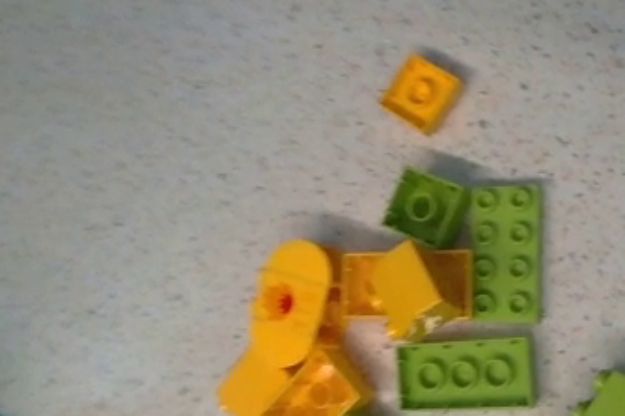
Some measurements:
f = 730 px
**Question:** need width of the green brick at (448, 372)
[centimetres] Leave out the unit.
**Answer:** 3.1

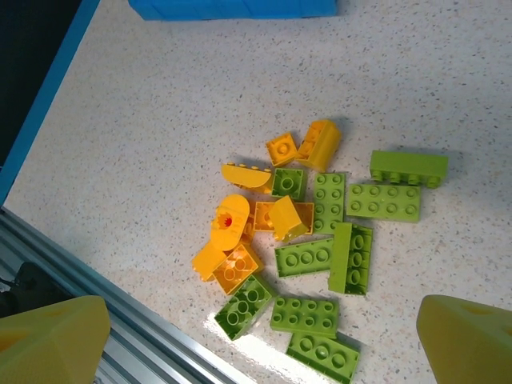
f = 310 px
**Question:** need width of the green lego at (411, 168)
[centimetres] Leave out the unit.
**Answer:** 2.8

